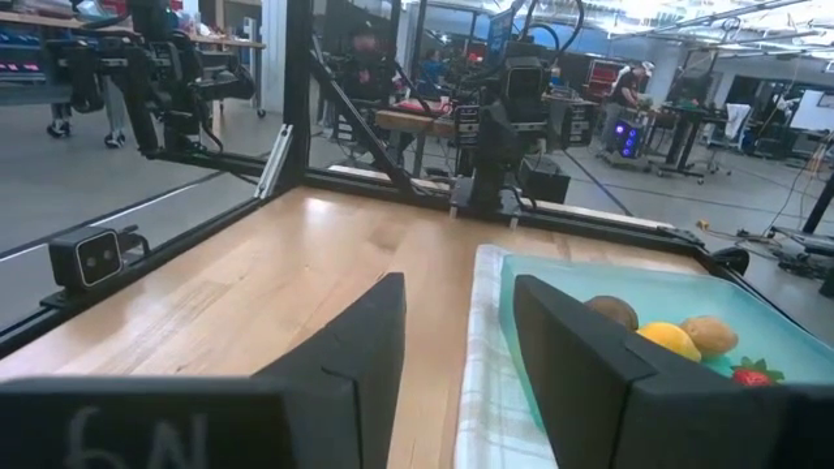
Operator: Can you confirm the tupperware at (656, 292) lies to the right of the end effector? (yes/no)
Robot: Yes.
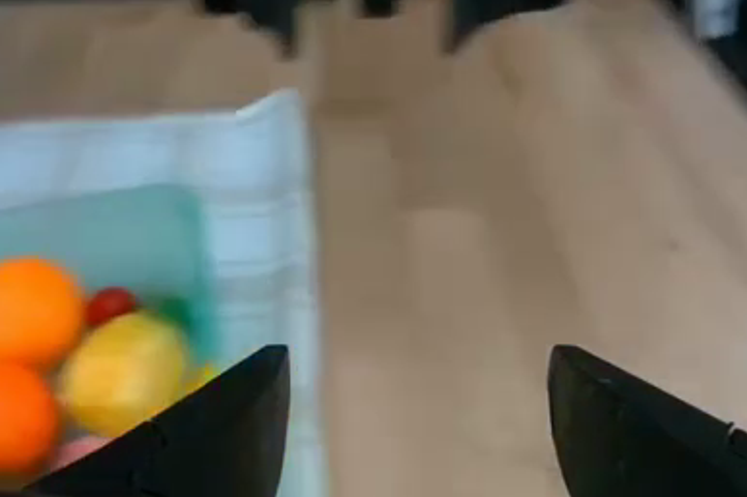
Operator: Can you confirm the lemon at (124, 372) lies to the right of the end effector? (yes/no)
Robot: No.
